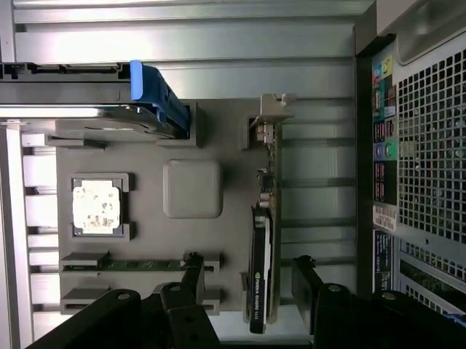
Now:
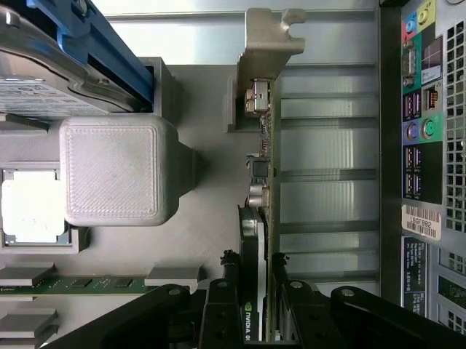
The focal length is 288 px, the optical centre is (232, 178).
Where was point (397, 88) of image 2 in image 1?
[369, 117]
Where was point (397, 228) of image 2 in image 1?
[369, 223]
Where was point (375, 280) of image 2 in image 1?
[353, 263]
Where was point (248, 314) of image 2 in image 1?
[257, 280]
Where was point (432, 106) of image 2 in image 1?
[391, 134]
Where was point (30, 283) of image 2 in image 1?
[95, 264]
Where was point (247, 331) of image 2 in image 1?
[257, 292]
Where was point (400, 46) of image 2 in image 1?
[371, 86]
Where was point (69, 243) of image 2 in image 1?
[122, 234]
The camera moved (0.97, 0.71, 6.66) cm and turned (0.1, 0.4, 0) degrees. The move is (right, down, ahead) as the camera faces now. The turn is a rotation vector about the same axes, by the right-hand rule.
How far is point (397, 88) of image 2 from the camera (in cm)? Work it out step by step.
Same point in image 1: (369, 117)
Lens distortion: small
Without the rotation = (369, 117) rotated by (-0.1, -0.4, 0) degrees = (366, 118)
Disparity in x = 366 - 397 = -31 px
Pixels from centre = 366 - 232 = 134 px
Depth = (focal length * move right - pixels from centre * move ahead) / disparity = (288 * 0.97 - 134 * 6.66) / (-31) = (279.36 - 892.44) / (-31) = -613.08 / (-31) = 19.8 cm
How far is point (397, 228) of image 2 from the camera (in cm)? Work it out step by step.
Same point in image 1: (369, 223)
Lens distortion: small
Without the rotation = (369, 223) rotated by (-0.1, -0.4, 0) degrees = (367, 223)
Disparity in x = 367 - 397 = -30 px
Pixels from centre = 367 - 232 = 135 px
Depth = (focal length * move right - pixels from centre * move ahead) / disparity = (288 * 0.97 - 135 * 6.66) / (-30) = (279.36 - 899.1) / (-30) = -619.74 / (-30) = 20.7 cm
